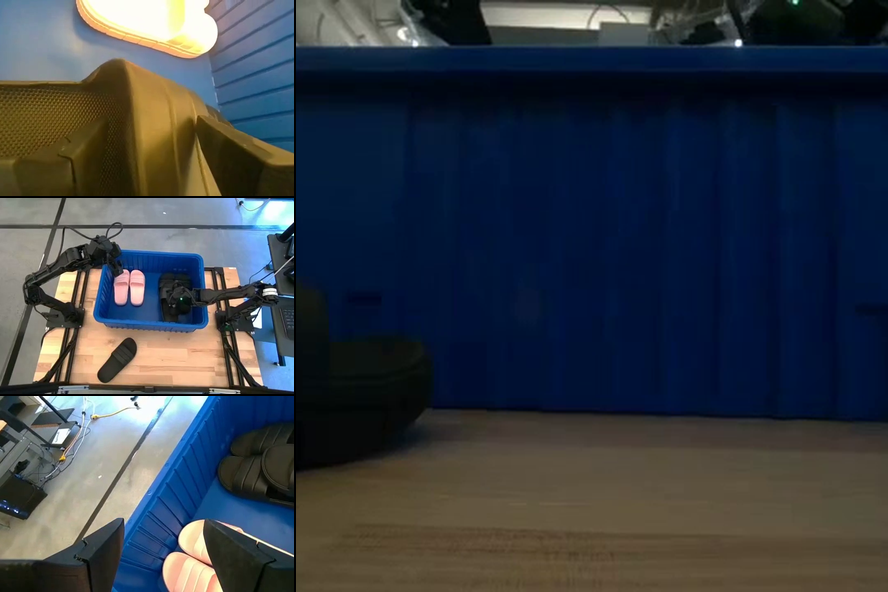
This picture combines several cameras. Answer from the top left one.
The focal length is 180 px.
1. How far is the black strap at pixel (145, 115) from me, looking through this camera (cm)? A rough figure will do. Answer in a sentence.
It's 9 cm away.
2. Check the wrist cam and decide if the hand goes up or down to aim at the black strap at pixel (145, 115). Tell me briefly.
Up in the wrist-cam view.
